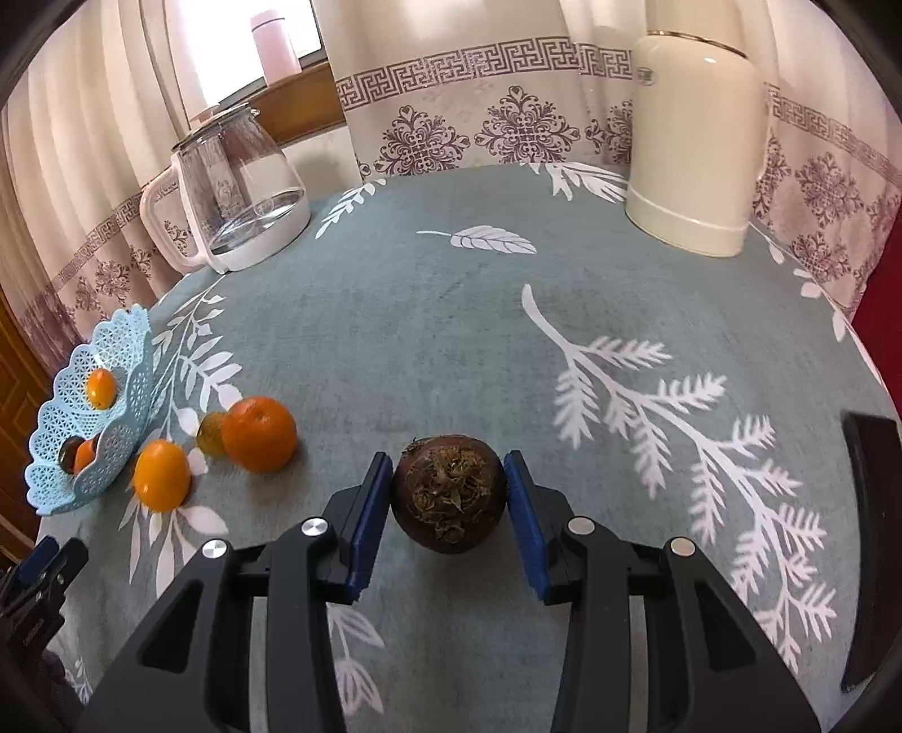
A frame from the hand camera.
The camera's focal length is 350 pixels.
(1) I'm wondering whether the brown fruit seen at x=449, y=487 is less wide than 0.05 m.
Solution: Yes.
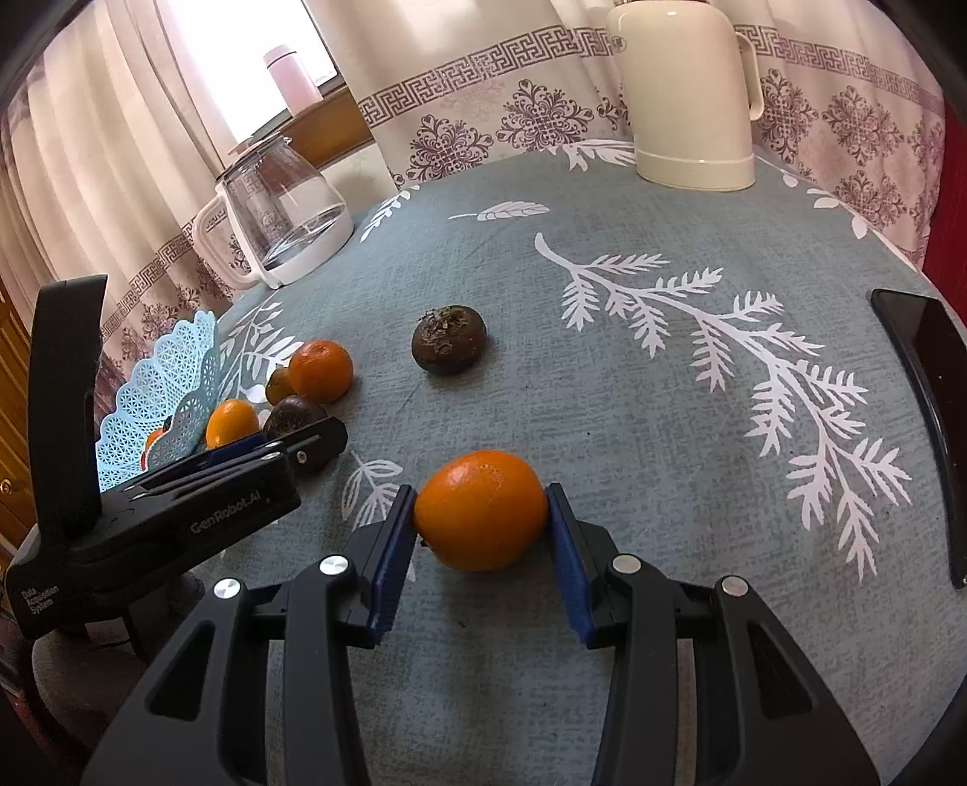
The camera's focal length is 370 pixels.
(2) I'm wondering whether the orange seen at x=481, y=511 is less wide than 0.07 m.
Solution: Yes.
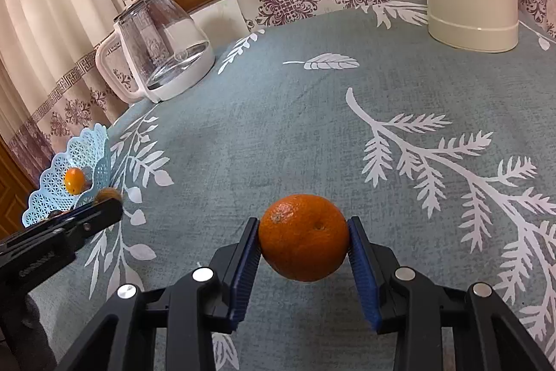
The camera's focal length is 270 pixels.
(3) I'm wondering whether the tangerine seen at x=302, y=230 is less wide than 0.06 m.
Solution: Yes.
